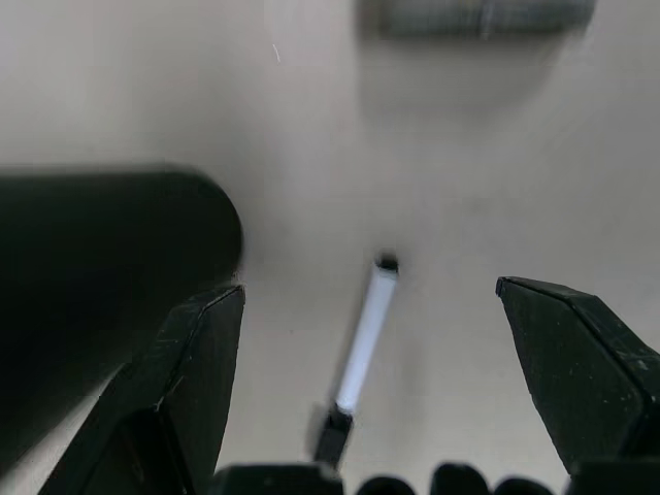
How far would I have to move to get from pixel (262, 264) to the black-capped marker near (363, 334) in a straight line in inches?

2.1 in

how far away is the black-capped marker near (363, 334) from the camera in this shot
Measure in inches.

7.1 in

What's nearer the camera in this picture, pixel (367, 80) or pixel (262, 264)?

Pixel (367, 80)

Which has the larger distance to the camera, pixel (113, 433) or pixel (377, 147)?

Pixel (377, 147)

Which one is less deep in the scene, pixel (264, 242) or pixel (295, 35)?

Pixel (295, 35)

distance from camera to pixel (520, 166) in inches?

5.6 in

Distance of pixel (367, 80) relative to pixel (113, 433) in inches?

5.2 in

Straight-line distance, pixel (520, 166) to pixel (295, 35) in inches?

3.7 in

